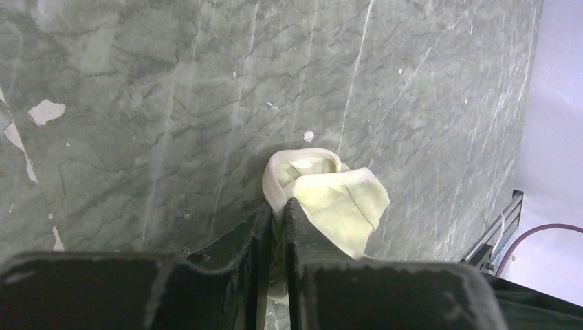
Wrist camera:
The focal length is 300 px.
I wonder if the surface at 164,242 is further away from the camera than the surface at 346,41. Reply YES or NO.
NO
Please determine whether the surface at 475,193 is closer to the camera than the surface at 425,36. Reply YES or NO.
NO
distance from camera to the surface at 351,100?
That's 18.1 centimeters.
How far from the camera would you say the surface at 424,244 is?
Around 29.7 centimeters.
Not the pixel distance, the real one: how far is the surface at 180,102 from the surface at 425,36?
Around 19.7 centimeters.
